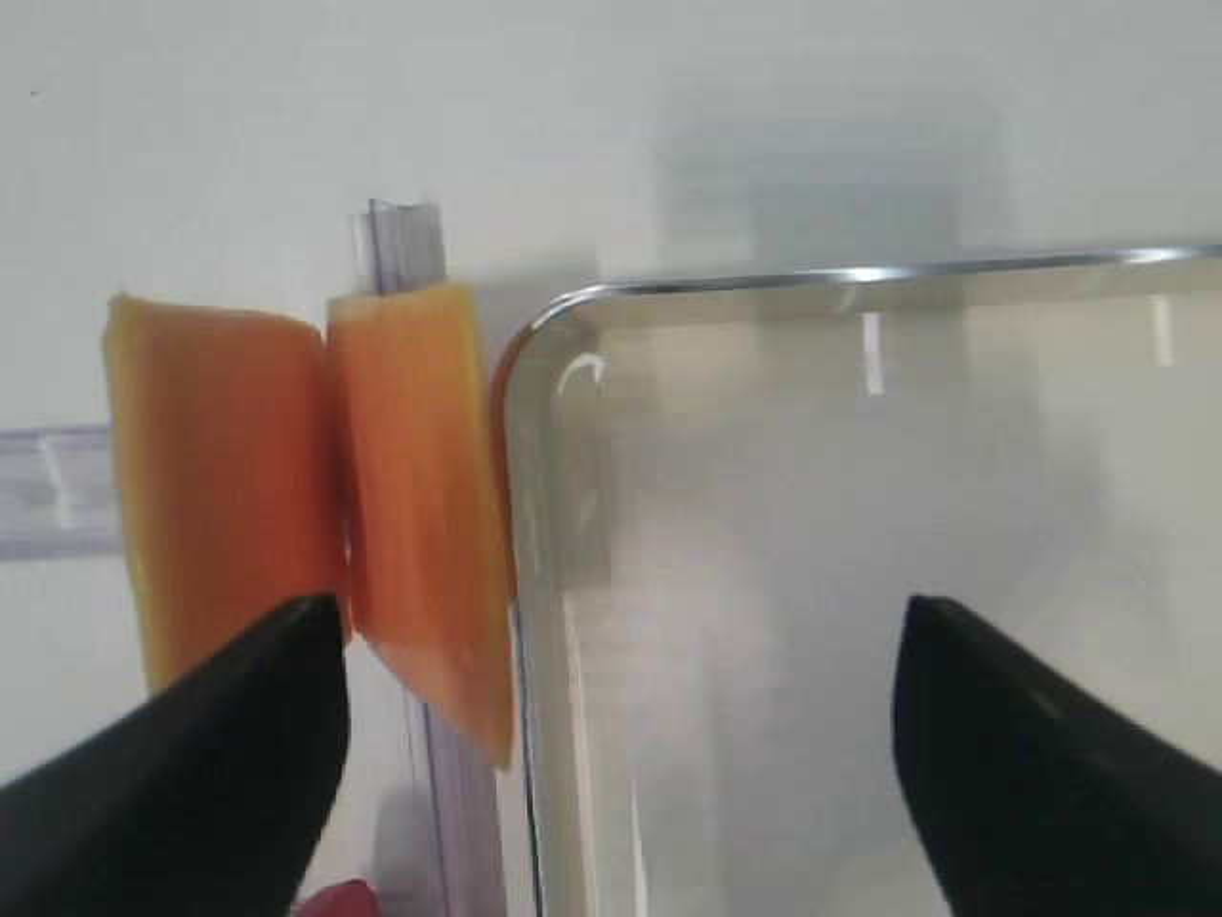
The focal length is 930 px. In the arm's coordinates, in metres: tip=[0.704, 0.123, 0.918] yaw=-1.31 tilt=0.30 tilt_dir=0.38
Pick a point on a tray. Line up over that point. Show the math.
Tray: at (757, 459)
Spot straight below the gripper: (629, 488)
Offset right in the picture ≈ 0.033 m
Offset up in the picture ≈ 0.008 m
Picture right, in the arm's axes = (cos(yaw), sin(yaw)) = (cos(-1.31), sin(-1.31)) = (0.258, -0.966)
Picture up, in the arm's axes = (-sin(yaw), cos(yaw)) = (0.966, 0.258)
Move = offset right × picture right + offset up × picture up = 0.033 × (0.258, -0.966) + 0.008 × (0.966, 0.258) = (0.016, -0.030) m
Target = tip + move = (0.704, 0.123) + (0.016, -0.030) = (0.720, 0.093) m
Distance to move = √(0.016² + (-0.030)²) = 0.034 m
Lined up already (within 0.02 m)? 0.034 ≥ 0.02, so no
